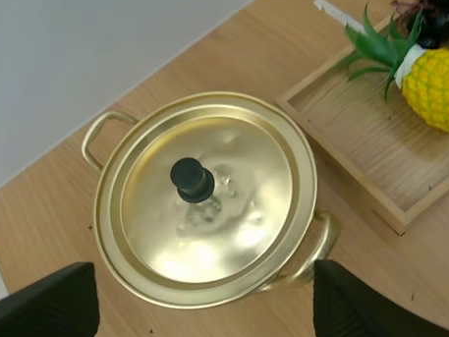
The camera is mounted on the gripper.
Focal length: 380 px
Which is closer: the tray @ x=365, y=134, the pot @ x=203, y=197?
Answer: pot
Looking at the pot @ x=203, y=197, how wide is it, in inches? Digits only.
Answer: 6.5
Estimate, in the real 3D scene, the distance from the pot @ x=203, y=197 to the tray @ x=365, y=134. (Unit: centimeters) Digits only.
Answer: 16.4
